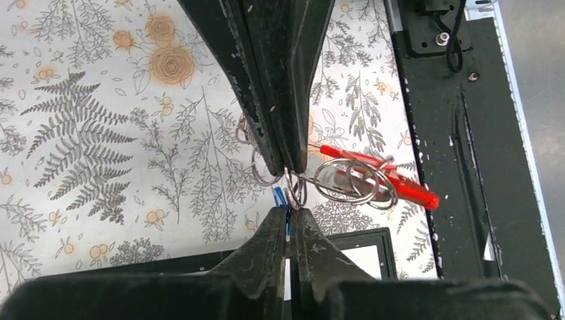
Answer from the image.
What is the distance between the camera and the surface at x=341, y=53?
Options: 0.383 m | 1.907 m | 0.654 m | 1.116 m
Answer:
0.383 m
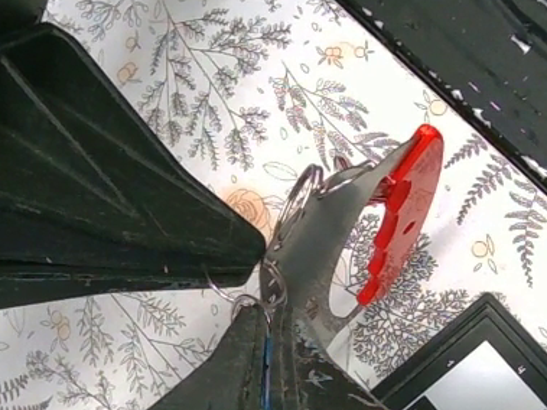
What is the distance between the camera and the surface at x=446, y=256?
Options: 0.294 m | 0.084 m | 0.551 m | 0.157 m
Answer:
0.294 m
